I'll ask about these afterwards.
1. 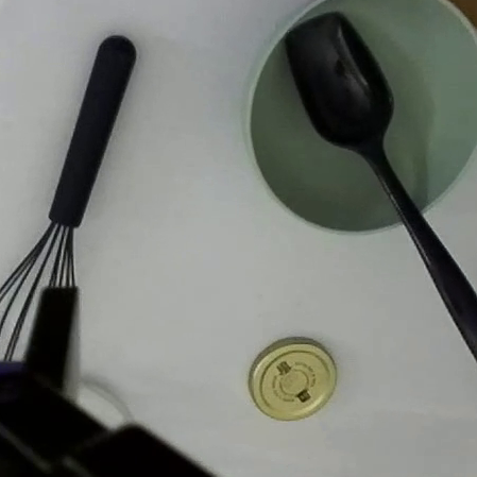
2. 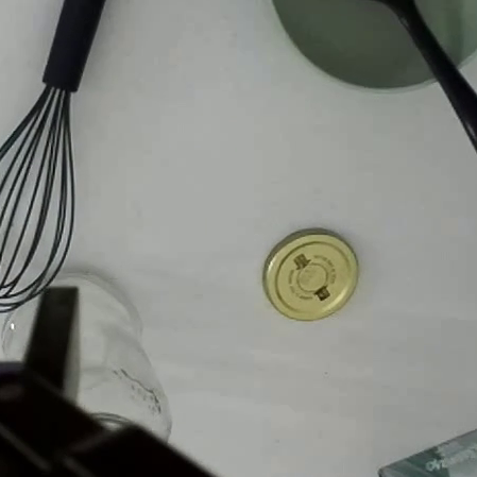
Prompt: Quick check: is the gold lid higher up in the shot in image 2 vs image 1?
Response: Yes.

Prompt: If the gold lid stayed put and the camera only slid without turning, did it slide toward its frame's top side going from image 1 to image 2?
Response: No.

